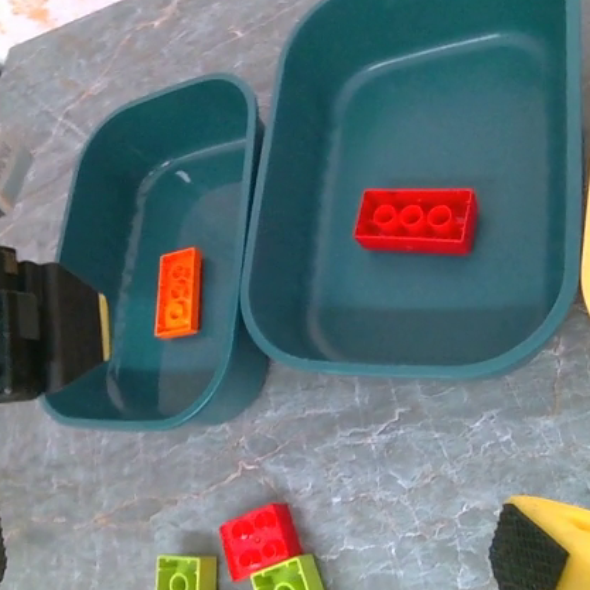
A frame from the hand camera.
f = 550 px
Does a push to the right in the image carry the small red brick seen at column 261, row 538 toward or away from the long red brick seen at column 416, row 220?
A: away from
B: toward
Answer: B
Which side of the long red brick seen at column 416, row 220 needs a block so the small red brick seen at column 261, row 538 can't slide sideways into it, right or left, from the camera's view?
A: left
B: right
Answer: A
